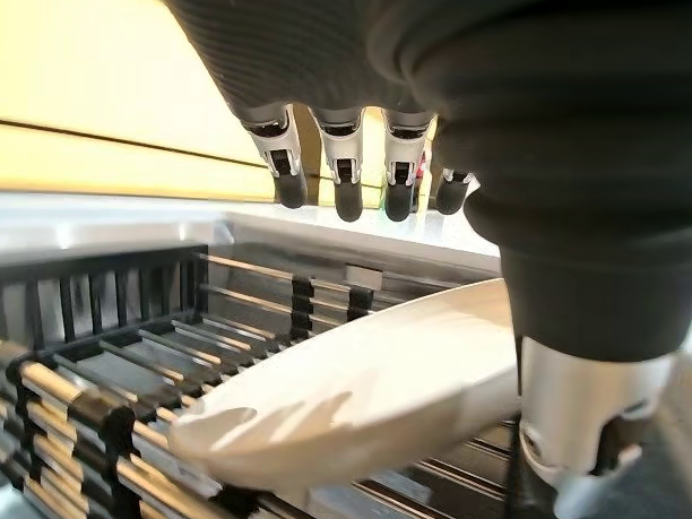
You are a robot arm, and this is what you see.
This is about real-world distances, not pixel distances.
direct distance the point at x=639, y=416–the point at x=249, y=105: 5 in
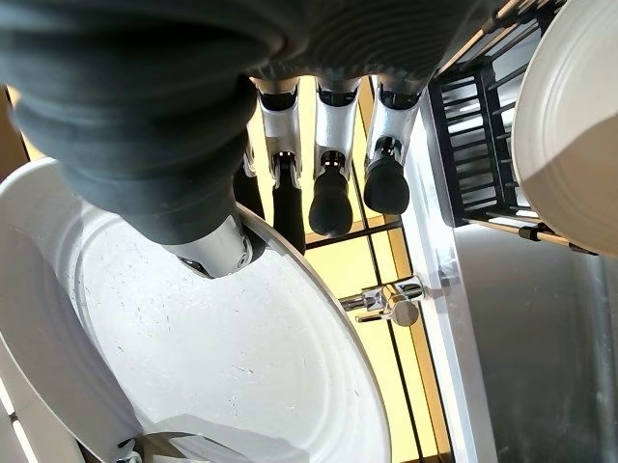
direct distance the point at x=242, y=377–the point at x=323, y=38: 7 in
